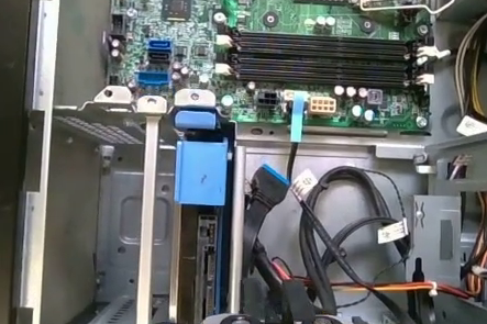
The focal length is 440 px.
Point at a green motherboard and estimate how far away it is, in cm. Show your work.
Location: (256, 24)
Edges: (112, 14), (428, 19)
Span in the image = √((428 − 112)² + (19 − 14)²) = 316 px
True span ≈ 24.1 cm
Depth = focal length × true span / span in the image = 440 × 24.1 / 316 = 33.6 cm
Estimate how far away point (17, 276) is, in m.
0.164
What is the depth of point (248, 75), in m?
0.320
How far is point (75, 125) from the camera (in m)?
0.232
